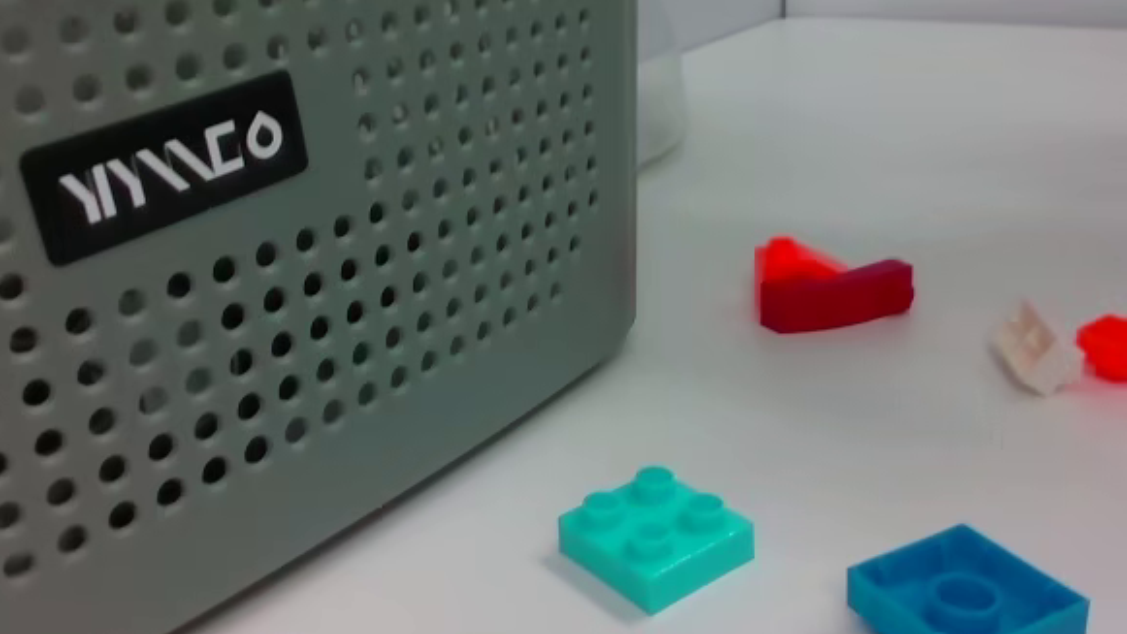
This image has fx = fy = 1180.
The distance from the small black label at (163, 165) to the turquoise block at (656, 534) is 5.1 in.
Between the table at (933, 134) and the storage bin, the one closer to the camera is the storage bin.
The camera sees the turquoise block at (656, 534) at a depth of 10.2 in.
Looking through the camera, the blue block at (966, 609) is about 9.0 in away.
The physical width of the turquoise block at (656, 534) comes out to 1.3 in.
